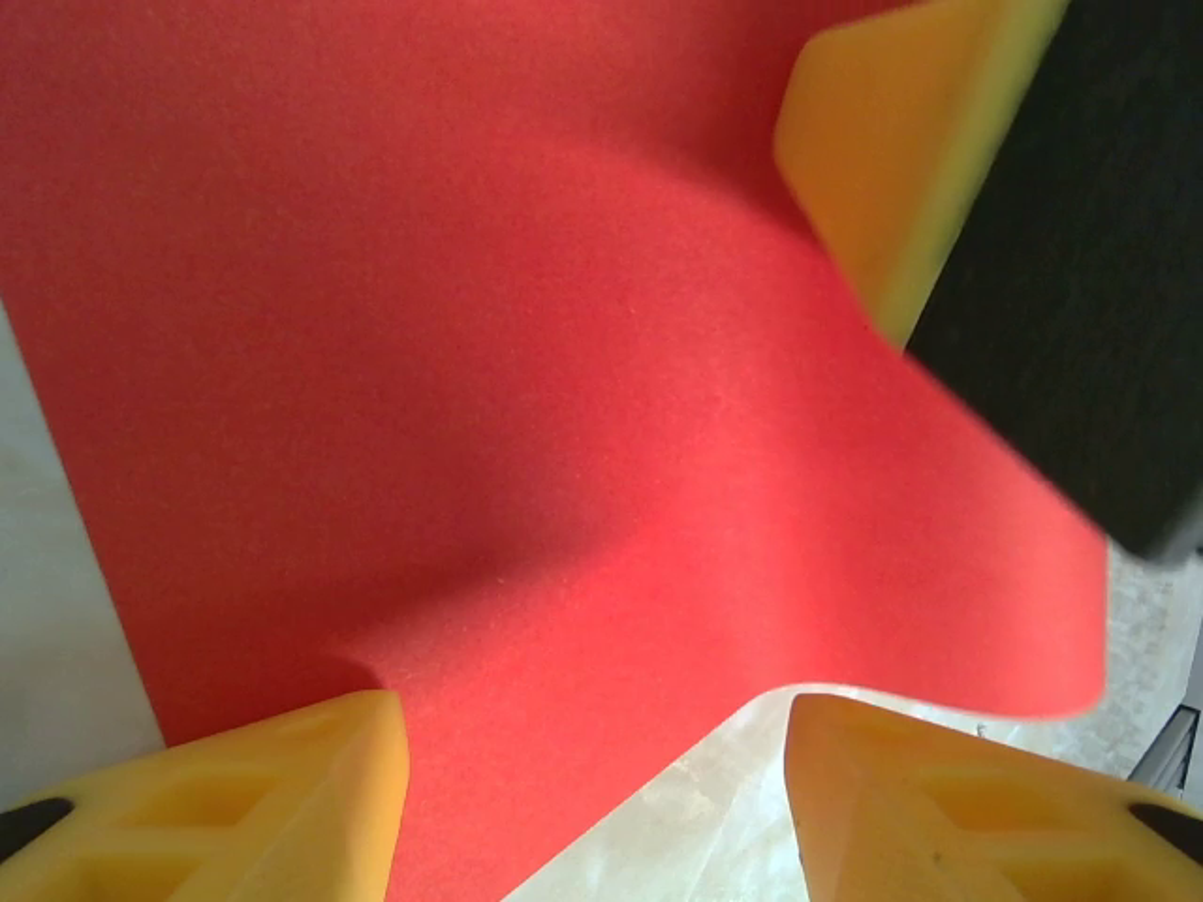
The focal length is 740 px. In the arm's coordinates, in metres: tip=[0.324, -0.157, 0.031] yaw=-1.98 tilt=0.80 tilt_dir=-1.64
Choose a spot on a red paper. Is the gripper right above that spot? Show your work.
Red paper: at (465, 386)
Where the gripper would land: (500, 670)
Gap right in the image ≈ -0.005 m
Gap up in the image ≈ 0.041 m
Image right, in the arm's axes = (cos(yaw), sin(yaw)) = (cos(-1.98), sin(-1.98)) = (-0.398, -0.917)
Image up, in the arm's axes = (-sin(yaw), cos(yaw)) = (0.917, -0.398)
Move = gap right · image right + gap up · image up = -0.005 · (-0.398, -0.917) + 0.041 · (0.917, -0.398) = (0.040, -0.012) m
Goal = tip + move = (0.324, -0.157) + (0.040, -0.012) = (0.364, -0.169) m
Distance to move = √(0.040² + (-0.012)²) = 0.042 m
Lined up (within 0.02 m)? 0.042 ≥ 0.02, so no
